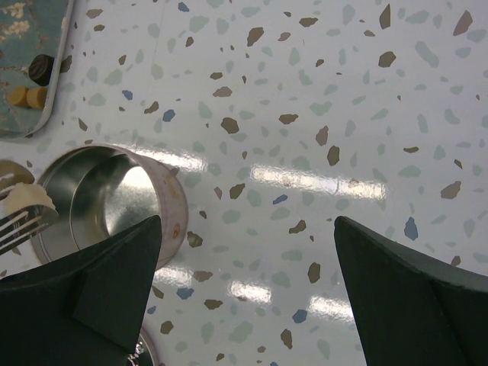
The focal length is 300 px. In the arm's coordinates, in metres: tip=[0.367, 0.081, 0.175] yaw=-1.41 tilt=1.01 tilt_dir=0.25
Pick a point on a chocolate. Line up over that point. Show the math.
Chocolate: at (41, 65)
Going straight down, the gripper lands at: (272, 224)
Gap right in the picture ~ -0.258 m
Gap up in the picture ~ 0.181 m
Picture right, in the arm's axes = (cos(yaw), sin(yaw)) = (cos(-1.41), sin(-1.41)) = (0.160, -0.987)
Picture up, in the arm's axes = (-sin(yaw), cos(yaw)) = (0.987, 0.160)
Move = gap right * picture right + gap up * picture up = -0.258 * (0.160, -0.987) + 0.181 * (0.987, 0.160) = (0.137, 0.284) m
Target = tip + move = (0.367, 0.081) + (0.137, 0.284) = (0.504, 0.365) m
Length of the move = sqrt(0.137**2 + 0.284**2) = 0.315 m
Lined up before moving (within 0.02 m)? 0.315 >= 0.02, so no
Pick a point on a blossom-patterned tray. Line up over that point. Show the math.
Blossom-patterned tray: at (34, 27)
Going straight down, the gripper lands at: (272, 224)
Gap right in the picture ~ -0.282 m
Gap up in the picture ~ 0.236 m
Picture right, in the arm's axes = (cos(yaw), sin(yaw)) = (cos(-1.41), sin(-1.41)) = (0.160, -0.987)
Picture up, in the arm's axes = (-sin(yaw), cos(yaw)) = (0.987, 0.160)
Move = gap right * picture right + gap up * picture up = -0.282 * (0.160, -0.987) + 0.236 * (0.987, 0.160) = (0.188, 0.316) m
Target = tip + move = (0.367, 0.081) + (0.188, 0.316) = (0.555, 0.397) m
Length of the move = sqrt(0.188**2 + 0.316**2) = 0.368 m
Lined up before moving (within 0.02 m)? 0.368 >= 0.02, so no
